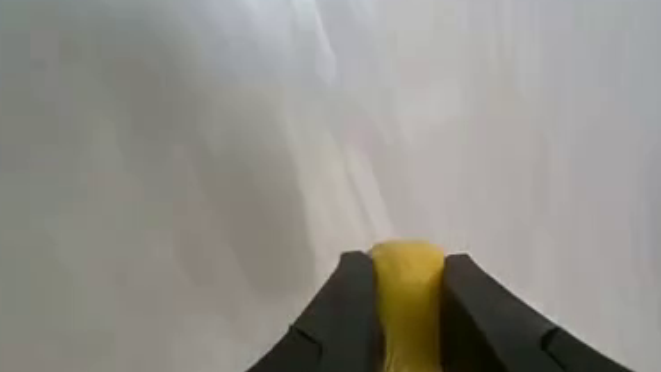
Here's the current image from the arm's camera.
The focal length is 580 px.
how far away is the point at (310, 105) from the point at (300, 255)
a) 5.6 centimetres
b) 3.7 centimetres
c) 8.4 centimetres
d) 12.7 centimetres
a
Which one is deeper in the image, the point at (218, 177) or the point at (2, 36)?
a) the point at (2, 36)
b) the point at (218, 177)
b
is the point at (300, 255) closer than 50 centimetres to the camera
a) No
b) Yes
b
